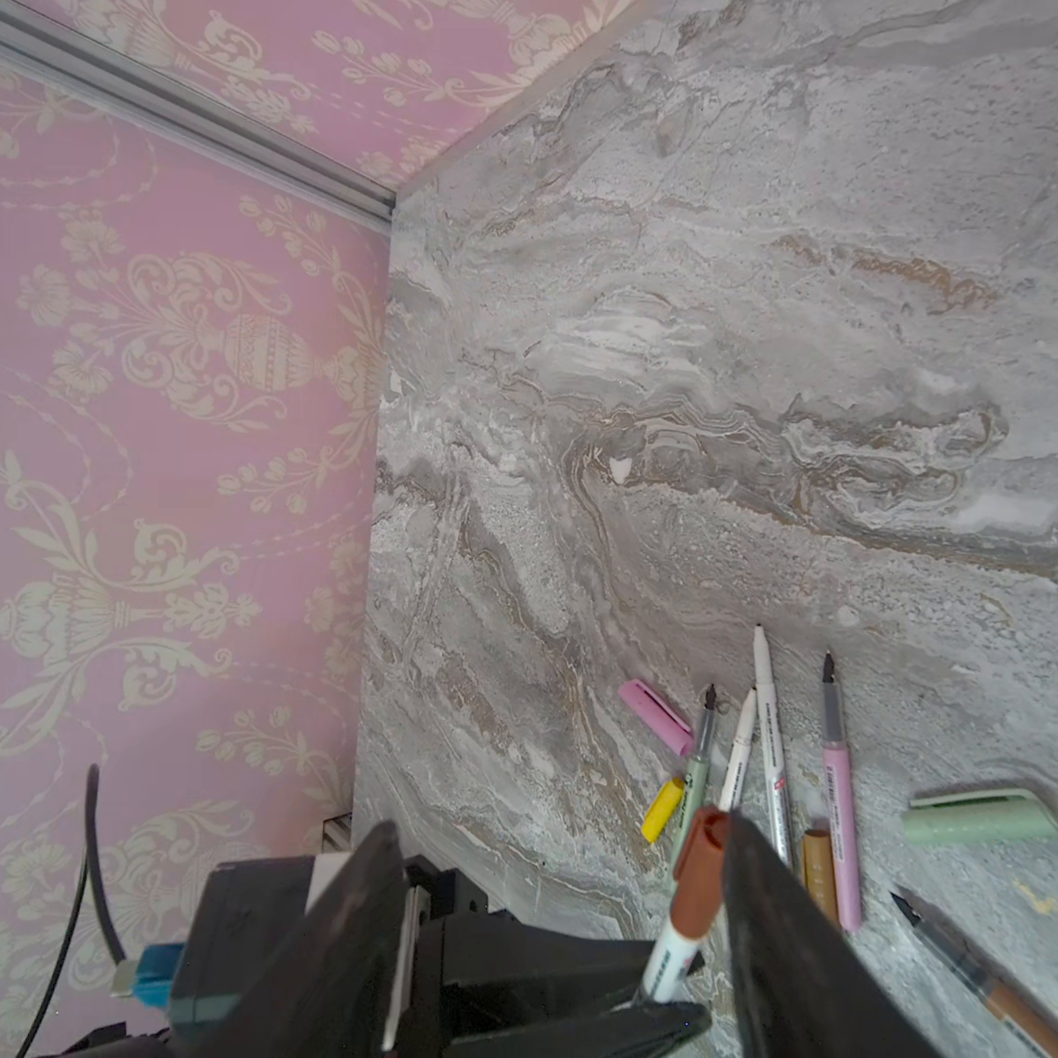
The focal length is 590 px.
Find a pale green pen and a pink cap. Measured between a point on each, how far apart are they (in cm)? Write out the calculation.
Pale green pen: pixel (708, 714), depth ~ 35.1 cm
Pink cap: pixel (650, 707), depth ~ 38.0 cm
Gap in the image plane ~ 3.0 cm
Depth gap = 38.0 - 35.1 = 2.9 cm
Straight-line distance = sqrt(gap in the image plane**2 + depth gap**2) = sqrt(3.0**2 + 2.9**2) = 4.2 cm
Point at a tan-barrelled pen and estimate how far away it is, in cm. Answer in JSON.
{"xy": [1002, 1001], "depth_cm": 24.3}
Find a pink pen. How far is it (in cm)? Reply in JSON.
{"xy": [838, 762], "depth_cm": 29.5}
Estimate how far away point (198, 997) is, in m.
0.124
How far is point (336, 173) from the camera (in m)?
0.712
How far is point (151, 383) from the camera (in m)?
0.607
